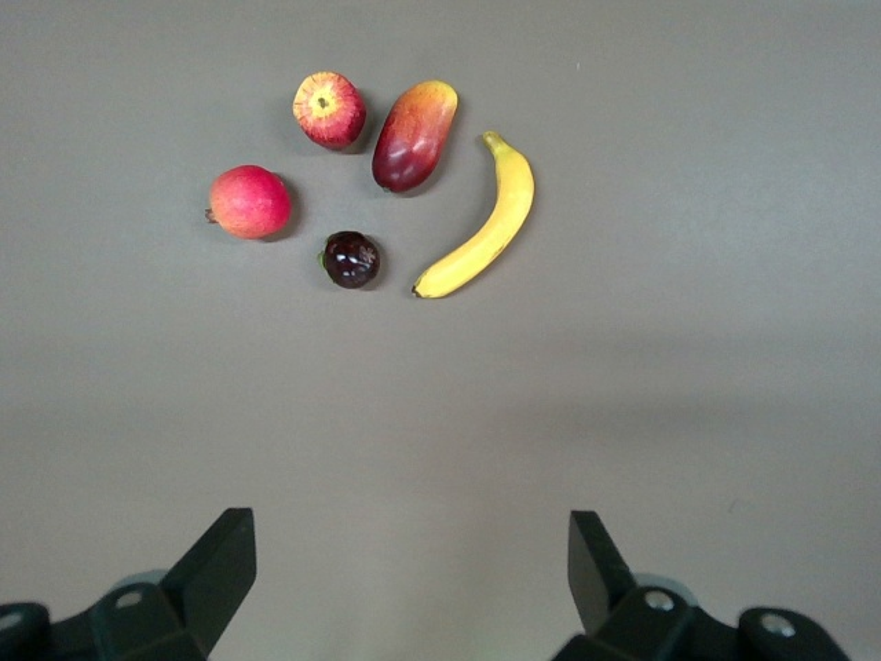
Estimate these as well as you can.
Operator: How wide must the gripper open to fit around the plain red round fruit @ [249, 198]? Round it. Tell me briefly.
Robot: 8 centimeters
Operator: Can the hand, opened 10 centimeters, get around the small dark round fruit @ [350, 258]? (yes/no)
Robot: yes
